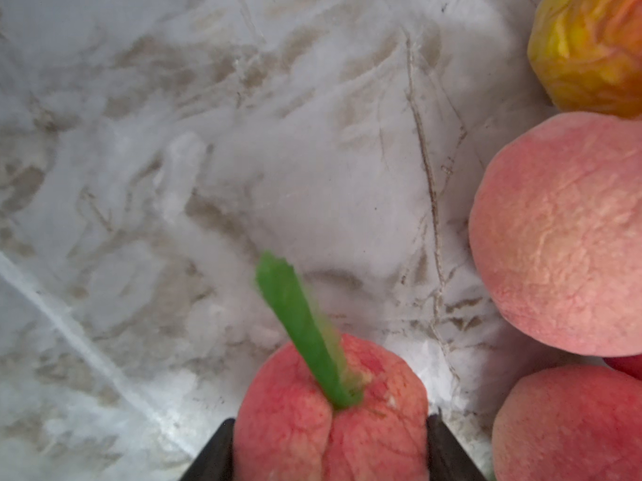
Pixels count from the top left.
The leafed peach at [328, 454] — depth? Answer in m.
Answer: 0.073m
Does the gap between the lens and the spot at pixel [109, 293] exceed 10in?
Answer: no
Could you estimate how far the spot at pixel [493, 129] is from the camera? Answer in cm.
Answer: 12.7cm
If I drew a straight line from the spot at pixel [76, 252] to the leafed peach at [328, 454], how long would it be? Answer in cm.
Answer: 10.2cm
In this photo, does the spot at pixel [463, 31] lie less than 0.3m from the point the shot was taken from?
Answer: yes
